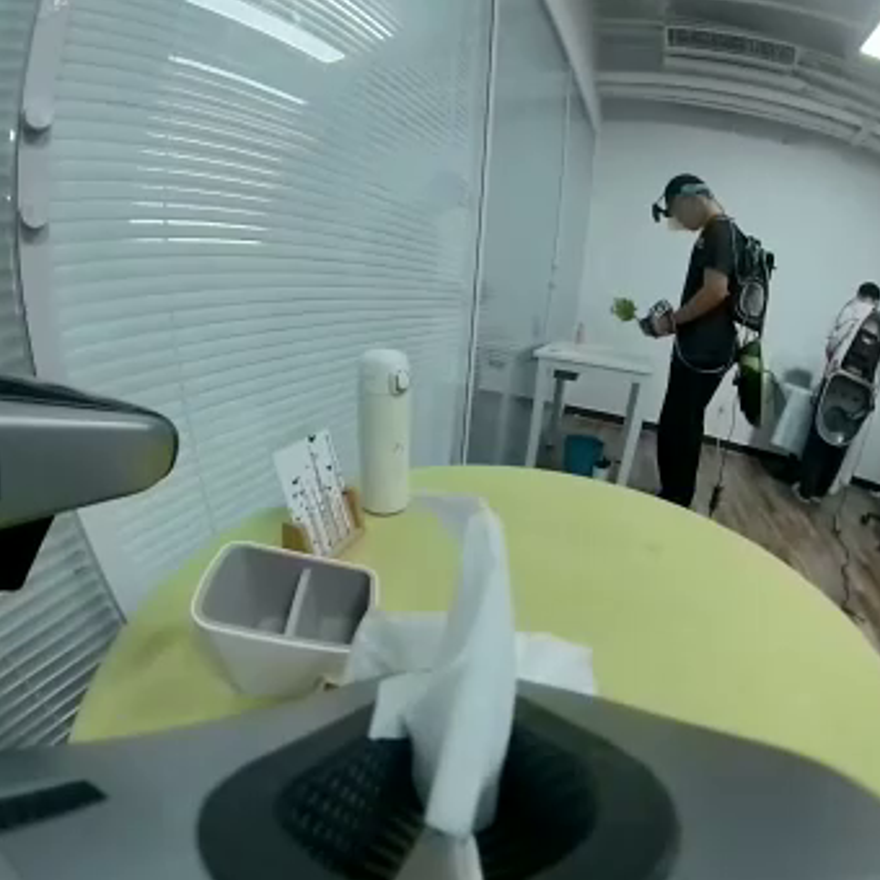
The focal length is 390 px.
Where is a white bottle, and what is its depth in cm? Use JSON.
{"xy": [386, 405], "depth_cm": 43.4}
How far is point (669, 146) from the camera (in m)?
2.187
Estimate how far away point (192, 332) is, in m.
0.444
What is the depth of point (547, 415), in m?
2.406
